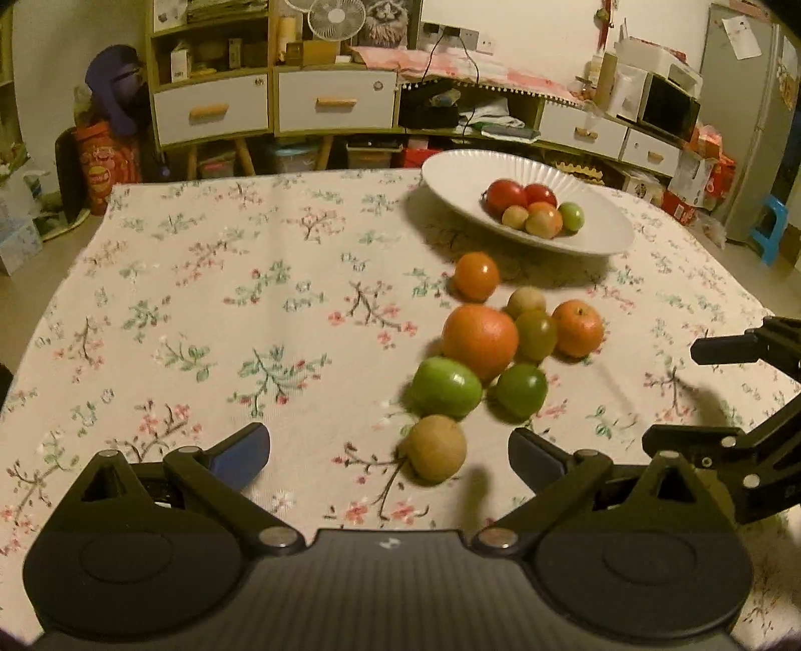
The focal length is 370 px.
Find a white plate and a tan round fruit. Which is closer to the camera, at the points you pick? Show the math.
White plate: pixel (460, 175), depth ≈ 34.3 cm
Tan round fruit: pixel (435, 446), depth ≈ 14.9 cm
Comparison: 14.9 < 34.3
Closer: tan round fruit
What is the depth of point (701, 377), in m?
0.208
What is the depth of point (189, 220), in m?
0.296
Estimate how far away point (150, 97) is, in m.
0.752
